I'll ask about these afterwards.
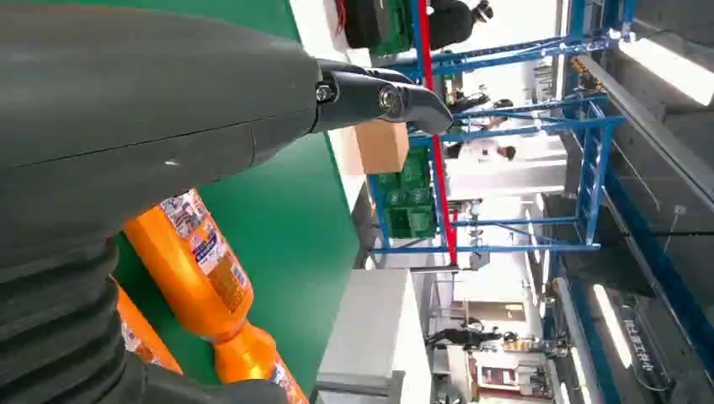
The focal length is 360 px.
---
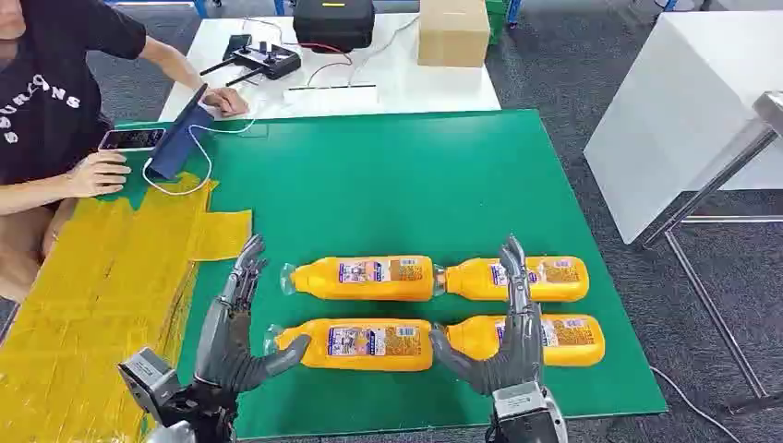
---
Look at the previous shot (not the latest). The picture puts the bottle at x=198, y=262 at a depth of 0.35 metres.
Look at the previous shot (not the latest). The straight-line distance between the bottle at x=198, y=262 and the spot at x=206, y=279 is 0.02 metres.
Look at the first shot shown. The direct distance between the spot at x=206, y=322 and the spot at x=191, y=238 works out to 0.09 metres.
